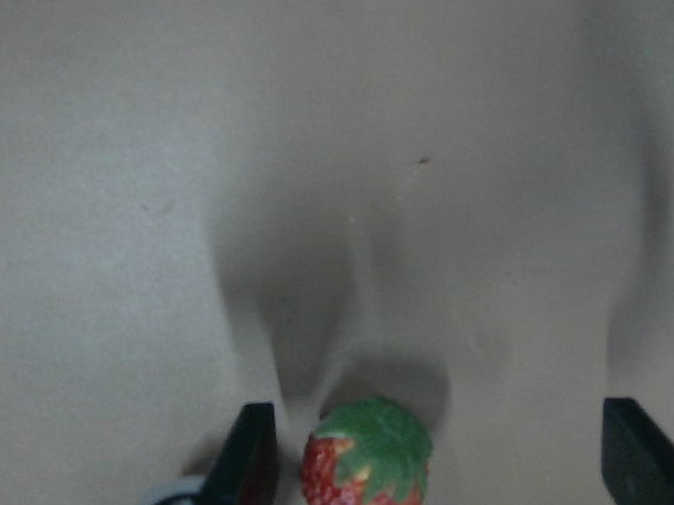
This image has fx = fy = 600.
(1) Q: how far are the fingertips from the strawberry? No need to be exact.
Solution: 3 centimetres
